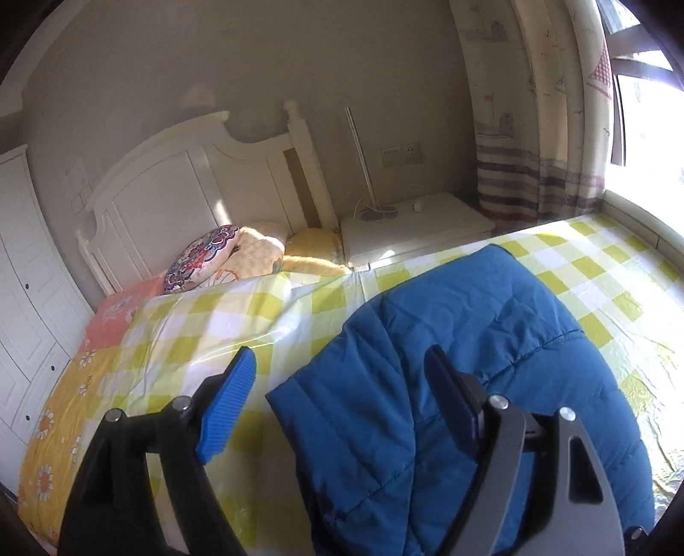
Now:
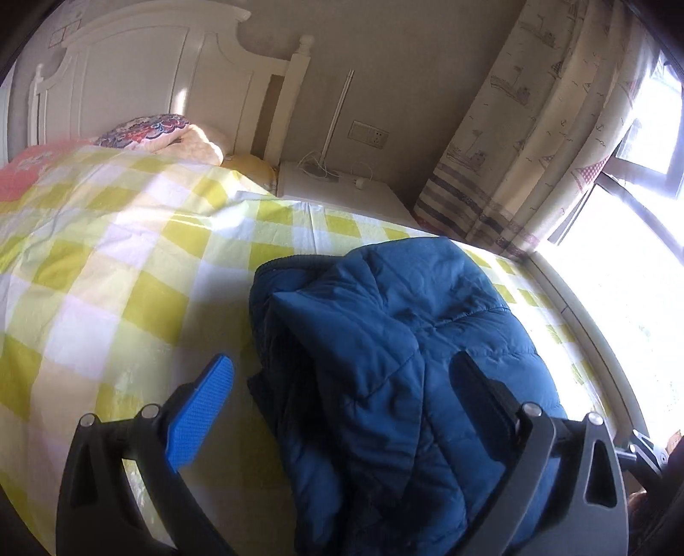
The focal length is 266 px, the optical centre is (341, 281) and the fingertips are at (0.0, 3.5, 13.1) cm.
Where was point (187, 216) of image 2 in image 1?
[247, 341]
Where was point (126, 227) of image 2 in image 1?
[198, 371]
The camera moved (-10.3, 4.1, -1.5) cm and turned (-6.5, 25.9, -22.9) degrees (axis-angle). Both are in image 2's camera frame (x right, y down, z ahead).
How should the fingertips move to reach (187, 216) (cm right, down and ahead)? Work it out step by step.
Match in image 1: (247, 341)
Lens distortion: too large to triangulate
Estimated depth ~ 28.0 cm
Right of the camera ~ -18.9 cm
Down from the camera ~ -8.0 cm
From the fingertips = (right, down, depth) - fingertips = (-18.9, -8.0, 28.0) - (0.0, 3.5, 13.1) = (-18.9, -11.5, 14.9) cm
Between the fingers? no
